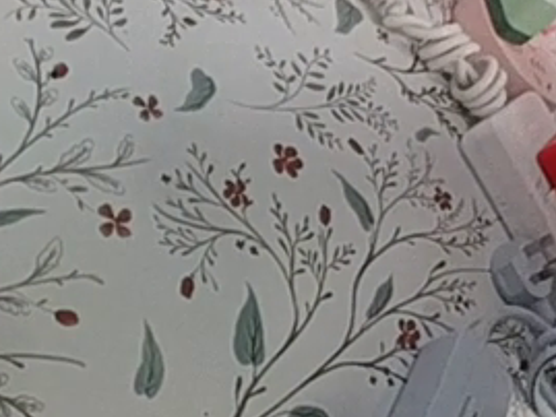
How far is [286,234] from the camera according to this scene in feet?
0.966

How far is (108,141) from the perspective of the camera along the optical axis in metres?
0.260

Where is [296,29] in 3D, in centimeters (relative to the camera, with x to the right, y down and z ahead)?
(1.1, -9.1, 35.5)

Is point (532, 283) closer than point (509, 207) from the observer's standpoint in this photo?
Yes

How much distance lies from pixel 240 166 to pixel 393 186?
0.303ft

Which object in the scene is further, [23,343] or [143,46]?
[143,46]

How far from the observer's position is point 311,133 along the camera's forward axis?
1.081ft

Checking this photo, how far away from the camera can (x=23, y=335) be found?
0.693 feet

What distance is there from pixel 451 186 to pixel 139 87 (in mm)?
186

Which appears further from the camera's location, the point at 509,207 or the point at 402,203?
the point at 509,207

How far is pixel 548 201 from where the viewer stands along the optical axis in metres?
0.382

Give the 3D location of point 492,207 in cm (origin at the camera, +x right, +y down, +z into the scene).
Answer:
(12.6, -0.2, 40.0)

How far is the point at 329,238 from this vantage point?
310 millimetres

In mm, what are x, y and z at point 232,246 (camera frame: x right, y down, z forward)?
(-18, 15, 275)

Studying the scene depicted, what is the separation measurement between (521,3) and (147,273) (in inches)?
11.84

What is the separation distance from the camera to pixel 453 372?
28.4cm

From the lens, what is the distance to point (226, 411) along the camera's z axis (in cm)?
24.4

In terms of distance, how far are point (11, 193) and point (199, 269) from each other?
0.076 metres

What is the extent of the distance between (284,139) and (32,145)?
0.119 metres

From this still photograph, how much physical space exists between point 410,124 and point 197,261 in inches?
6.67

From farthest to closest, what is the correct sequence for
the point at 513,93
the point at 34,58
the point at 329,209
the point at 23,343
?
1. the point at 513,93
2. the point at 329,209
3. the point at 34,58
4. the point at 23,343

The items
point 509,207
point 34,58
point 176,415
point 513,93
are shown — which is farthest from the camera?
point 513,93

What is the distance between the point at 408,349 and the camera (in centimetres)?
31.3
